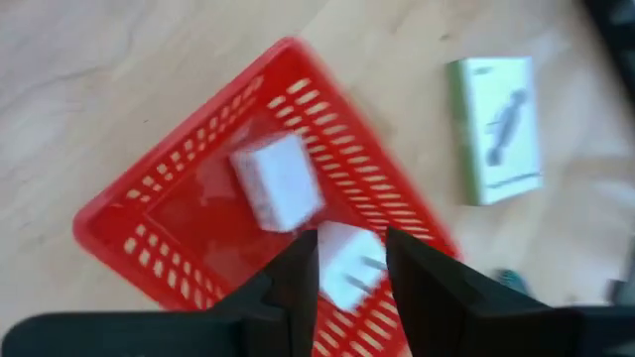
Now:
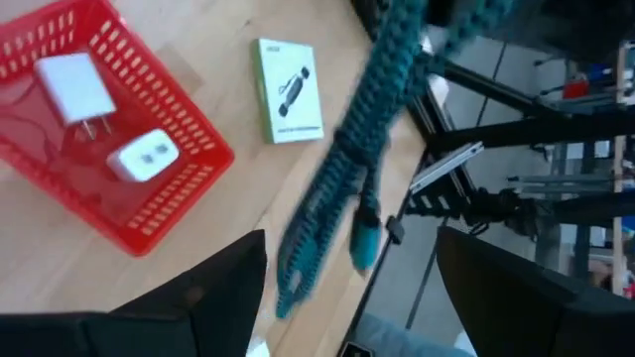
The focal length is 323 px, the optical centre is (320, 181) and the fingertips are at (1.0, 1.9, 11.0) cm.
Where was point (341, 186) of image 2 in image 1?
out of view
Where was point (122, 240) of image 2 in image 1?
out of view
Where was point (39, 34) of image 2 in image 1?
[222, 114]
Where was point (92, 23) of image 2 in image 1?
[280, 84]
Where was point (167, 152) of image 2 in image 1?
[372, 266]
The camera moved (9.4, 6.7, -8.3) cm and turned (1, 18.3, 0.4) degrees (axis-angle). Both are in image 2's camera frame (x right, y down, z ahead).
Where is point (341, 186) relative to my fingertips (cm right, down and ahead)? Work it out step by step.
Same point in image 1: out of view, so can't triangulate
Depth: about 11.4 cm
Right of the camera = (x - centre x) * depth / focal length = (341 - 320) * 11.4 / 323 = 0.7 cm
Down from the camera = (y - centre y) * depth / focal length = (186 - 181) * 11.4 / 323 = 0.2 cm
From the fingertips = (right, down, depth) - fingertips = (0.7, 0.2, 11.4) - (1.0, 1.9, 11.0) = (-0.3, -1.7, 0.4) cm
Between the fingers? maybe
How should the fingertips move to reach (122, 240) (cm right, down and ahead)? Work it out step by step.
Same point in image 1: out of view, so can't triangulate
Depth: about 21.8 cm
Right of the camera = (x - centre x) * depth / focal length = (122 - 320) * 21.8 / 323 = -13.4 cm
Down from the camera = (y - centre y) * depth / focal length = (240 - 181) * 21.8 / 323 = 4.0 cm
From the fingertips = (right, down, depth) - fingertips = (-13.4, 4.0, 21.8) - (1.0, 1.9, 11.0) = (-14.4, 2.1, 10.8) cm
Between the fingers? no
